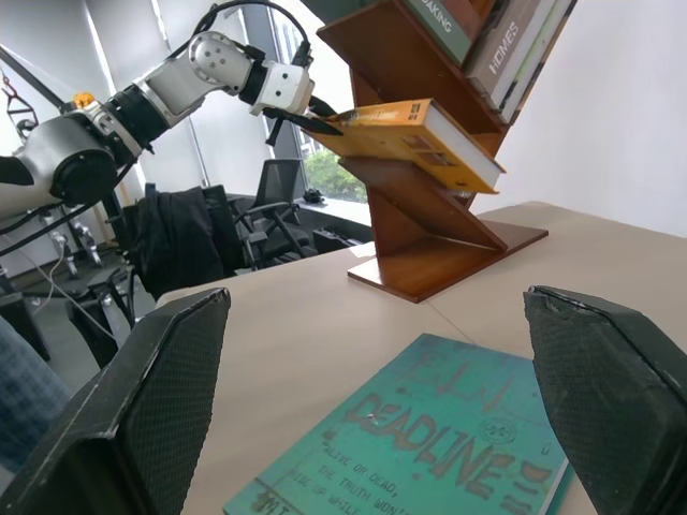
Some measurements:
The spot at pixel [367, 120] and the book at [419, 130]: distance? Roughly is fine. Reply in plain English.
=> In the real scene, the spot at pixel [367, 120] and the book at [419, 130] are separated by 3 inches, point to point.
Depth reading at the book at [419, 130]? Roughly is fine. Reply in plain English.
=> In this image, the depth of the book at [419, 130] is roughly 17 inches.
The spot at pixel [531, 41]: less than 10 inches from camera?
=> No
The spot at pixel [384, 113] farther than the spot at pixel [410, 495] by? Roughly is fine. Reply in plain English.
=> Along the optical axis, the spot at pixel [384, 113] is offset behind the spot at pixel [410, 495] by 8 inches.
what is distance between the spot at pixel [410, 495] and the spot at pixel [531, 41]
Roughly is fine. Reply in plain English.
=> The real-world distance between the spot at pixel [410, 495] and the spot at pixel [531, 41] is approximately 23 inches.
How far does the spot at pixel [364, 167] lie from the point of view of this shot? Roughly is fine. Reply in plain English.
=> The distance from the camera to the spot at pixel [364, 167] comes out to 23 inches.
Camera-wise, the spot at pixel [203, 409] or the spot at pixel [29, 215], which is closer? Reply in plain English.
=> Checking the spot at pixel [203, 409] against the spot at pixel [29, 215], the one with less depth is the spot at pixel [203, 409].
